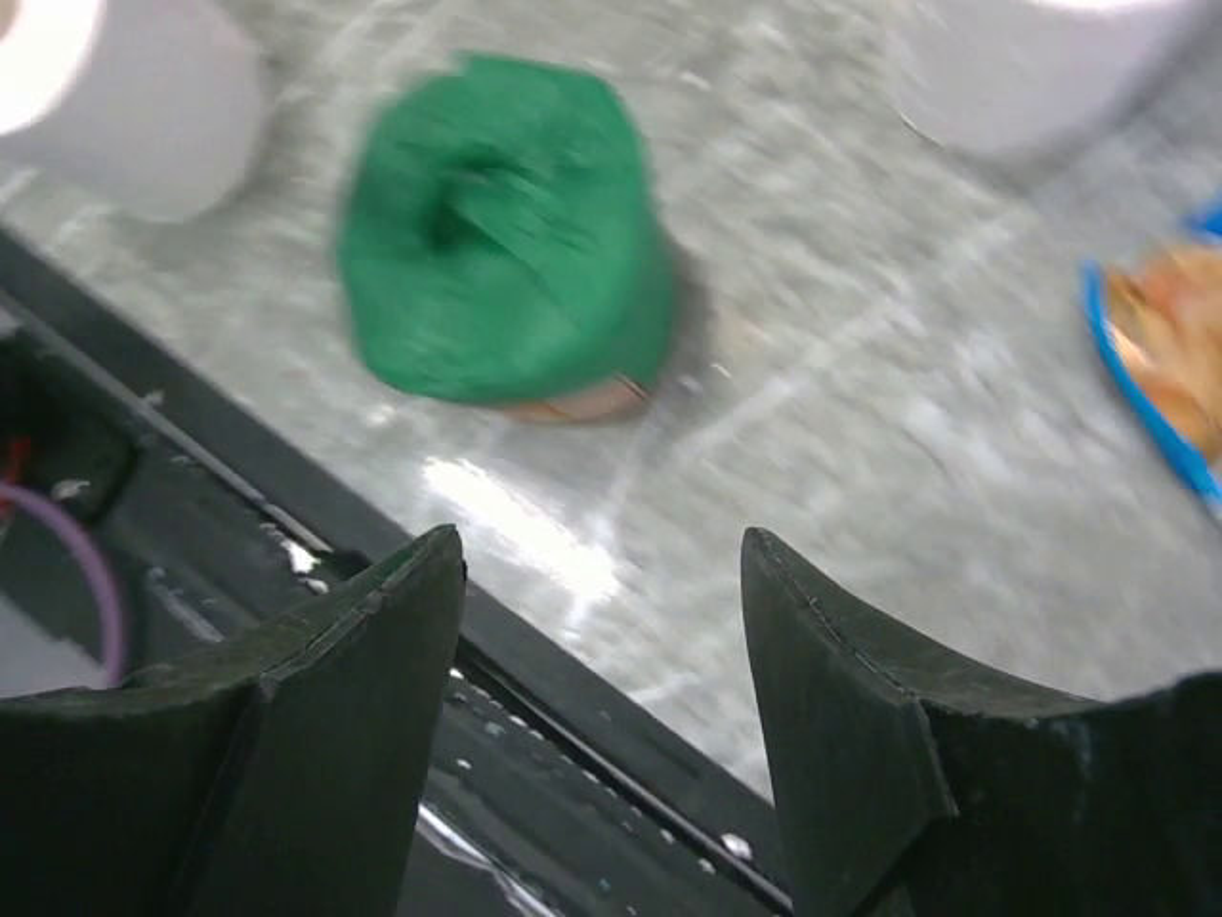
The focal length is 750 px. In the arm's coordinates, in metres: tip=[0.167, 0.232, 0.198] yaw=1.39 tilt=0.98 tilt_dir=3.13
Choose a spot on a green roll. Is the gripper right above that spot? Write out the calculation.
Green roll: pixel (506, 268)
Where the gripper would land: (722, 534)
Offset right in the image ≈ -0.052 m
Offset up in the image ≈ 0.084 m
Image right, in the arm's axes = (cos(yaw), sin(yaw)) = (cos(1.39), sin(1.39)) = (0.180, 0.984)
Image up, in the arm's axes = (-sin(yaw), cos(yaw)) = (-0.984, 0.180)
Move = offset right × image right + offset up × image up = -0.052 × (0.180, 0.984) + 0.084 × (-0.984, 0.180) = (-0.092, -0.036) m
Goal = tip + move = (0.167, 0.232) + (-0.092, -0.036) = (0.075, 0.196) m
Distance to move = √((-0.092)² + (-0.036)²) = 0.099 m
Lined up (within 0.02 m)? 0.099 ≥ 0.02, so no
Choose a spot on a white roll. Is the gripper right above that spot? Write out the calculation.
White roll: pixel (134, 100)
Where the gripper would land: (722, 534)
Offset right in the image ≈ -0.250 m
Offset up in the image ≈ 0.190 m
Image right, in the arm's axes = (cos(yaw), sin(yaw)) = (cos(1.39), sin(1.39)) = (0.180, 0.984)
Image up, in the arm's axes = (-sin(yaw), cos(yaw)) = (-0.984, 0.180)
Move = offset right × image right + offset up × image up = -0.250 × (0.180, 0.984) + 0.190 × (-0.984, 0.180) = (-0.232, -0.212) m
Goal = tip + move = (0.167, 0.232) + (-0.232, -0.212) = (-0.065, 0.020) m
Distance to move = √((-0.232)² + (-0.212)²) = 0.314 m
Lined up (within 0.02 m)? 0.314 ≥ 0.02, so no
